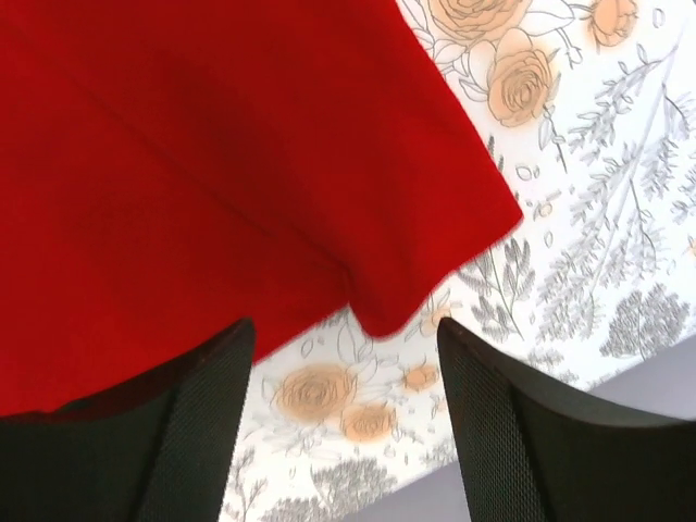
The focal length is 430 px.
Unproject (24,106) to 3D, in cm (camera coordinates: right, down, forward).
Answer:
(-9.1, -4.5, 11.9)

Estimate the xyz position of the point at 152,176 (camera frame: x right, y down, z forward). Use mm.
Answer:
(-63, -29, 138)

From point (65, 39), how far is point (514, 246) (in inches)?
7.06

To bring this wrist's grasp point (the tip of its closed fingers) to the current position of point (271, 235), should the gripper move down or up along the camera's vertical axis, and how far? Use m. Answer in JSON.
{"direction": "up", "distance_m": 0.030}

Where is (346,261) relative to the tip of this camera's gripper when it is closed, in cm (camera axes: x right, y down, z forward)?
(0.1, -2.1, 1.8)

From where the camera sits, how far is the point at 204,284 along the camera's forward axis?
0.532ft

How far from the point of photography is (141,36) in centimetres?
11.7

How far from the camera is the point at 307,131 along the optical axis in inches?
5.52

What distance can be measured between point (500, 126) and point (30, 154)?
15.8cm

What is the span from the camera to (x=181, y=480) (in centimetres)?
8.2

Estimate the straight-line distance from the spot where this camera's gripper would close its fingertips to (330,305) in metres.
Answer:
0.035

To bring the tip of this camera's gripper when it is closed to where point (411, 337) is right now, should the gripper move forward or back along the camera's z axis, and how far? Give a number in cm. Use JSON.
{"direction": "forward", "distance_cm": 5.8}

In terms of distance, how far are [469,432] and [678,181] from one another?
0.580 ft

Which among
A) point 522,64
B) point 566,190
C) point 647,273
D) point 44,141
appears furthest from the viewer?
point 647,273

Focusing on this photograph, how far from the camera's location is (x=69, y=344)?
16.1cm

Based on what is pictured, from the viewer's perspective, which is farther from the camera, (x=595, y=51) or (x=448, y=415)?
(x=448, y=415)

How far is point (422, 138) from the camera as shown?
0.149 metres

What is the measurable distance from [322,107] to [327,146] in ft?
0.042

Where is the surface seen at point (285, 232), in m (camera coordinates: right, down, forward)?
(-0.024, -0.013, 0.160)

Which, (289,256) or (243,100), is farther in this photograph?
(289,256)

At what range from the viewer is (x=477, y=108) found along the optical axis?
0.511 ft

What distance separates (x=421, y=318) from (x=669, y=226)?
136mm

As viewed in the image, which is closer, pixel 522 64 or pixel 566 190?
pixel 522 64

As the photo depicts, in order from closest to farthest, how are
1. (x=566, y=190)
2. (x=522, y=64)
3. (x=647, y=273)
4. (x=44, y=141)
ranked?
1. (x=44, y=141)
2. (x=522, y=64)
3. (x=566, y=190)
4. (x=647, y=273)

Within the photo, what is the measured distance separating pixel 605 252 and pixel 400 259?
0.116 metres

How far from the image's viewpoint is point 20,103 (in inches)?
4.67

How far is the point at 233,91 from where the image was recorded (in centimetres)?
12.9
